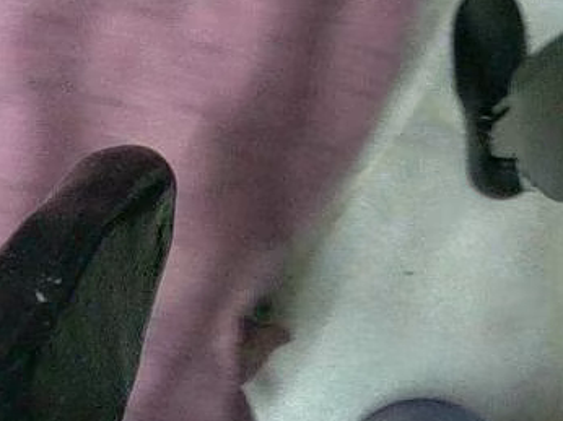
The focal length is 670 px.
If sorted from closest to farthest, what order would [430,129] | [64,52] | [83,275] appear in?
[83,275] → [64,52] → [430,129]

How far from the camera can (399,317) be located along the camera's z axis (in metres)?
0.64

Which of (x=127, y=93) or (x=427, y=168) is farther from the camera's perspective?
(x=427, y=168)

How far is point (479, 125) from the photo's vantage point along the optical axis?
1.897 feet

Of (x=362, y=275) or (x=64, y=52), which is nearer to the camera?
(x=64, y=52)

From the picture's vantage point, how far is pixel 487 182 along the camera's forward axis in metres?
0.60

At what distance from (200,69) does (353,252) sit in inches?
19.81

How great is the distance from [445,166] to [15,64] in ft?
1.67

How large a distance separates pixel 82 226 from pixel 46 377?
17mm

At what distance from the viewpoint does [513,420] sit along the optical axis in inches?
26.06

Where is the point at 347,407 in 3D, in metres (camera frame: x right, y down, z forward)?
(0.066, 0.195, 0.674)

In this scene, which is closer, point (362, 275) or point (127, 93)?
point (127, 93)

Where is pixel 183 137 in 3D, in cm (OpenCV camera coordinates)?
(-2.1, -1.6, 14.4)

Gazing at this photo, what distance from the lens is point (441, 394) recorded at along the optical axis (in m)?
0.66

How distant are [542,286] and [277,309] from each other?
0.26 meters

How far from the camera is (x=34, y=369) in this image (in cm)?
6.4

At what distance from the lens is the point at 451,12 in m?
0.56

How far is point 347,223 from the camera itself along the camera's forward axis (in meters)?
0.62

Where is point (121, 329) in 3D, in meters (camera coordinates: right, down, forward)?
(-0.020, 0.015, 0.087)

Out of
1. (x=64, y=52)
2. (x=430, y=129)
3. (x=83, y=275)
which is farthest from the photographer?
(x=430, y=129)

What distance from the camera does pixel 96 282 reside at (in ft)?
0.25

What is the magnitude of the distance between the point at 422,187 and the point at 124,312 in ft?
1.78

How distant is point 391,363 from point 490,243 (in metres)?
0.15
